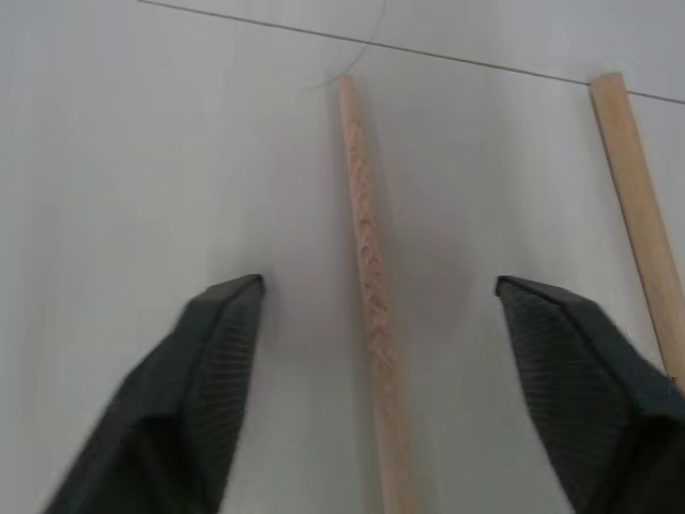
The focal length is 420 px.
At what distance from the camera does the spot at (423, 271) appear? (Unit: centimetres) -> approx. 11.4 centimetres
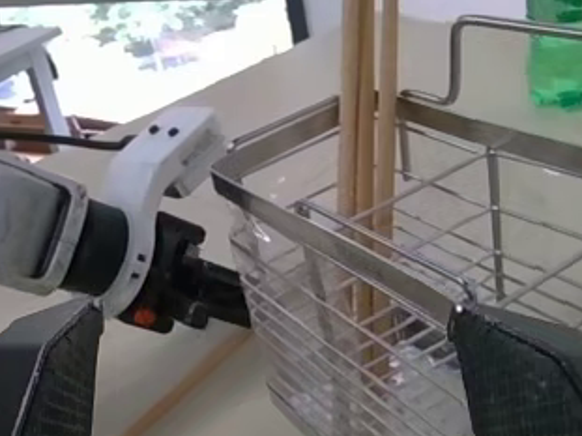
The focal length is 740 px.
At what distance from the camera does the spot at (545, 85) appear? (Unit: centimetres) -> approx. 66.9 centimetres
